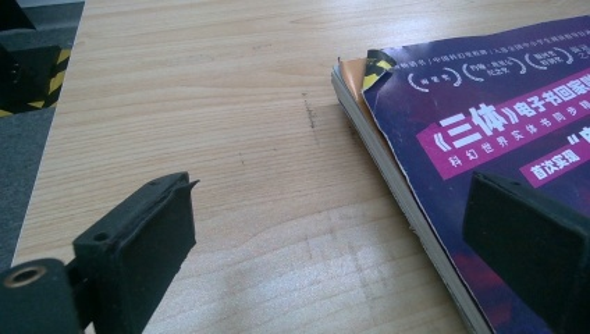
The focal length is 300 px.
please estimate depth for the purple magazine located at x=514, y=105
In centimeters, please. Approximately 15.1 centimetres
